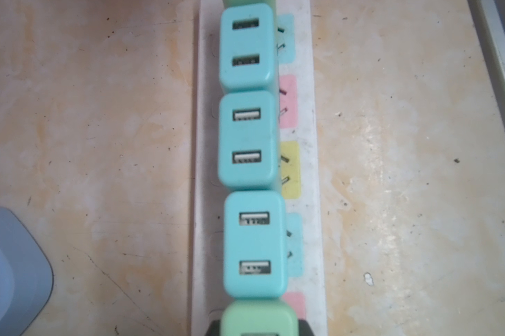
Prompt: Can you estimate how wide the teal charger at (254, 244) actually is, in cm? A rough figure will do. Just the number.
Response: 2

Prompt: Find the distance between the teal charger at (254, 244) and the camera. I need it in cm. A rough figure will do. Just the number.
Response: 9

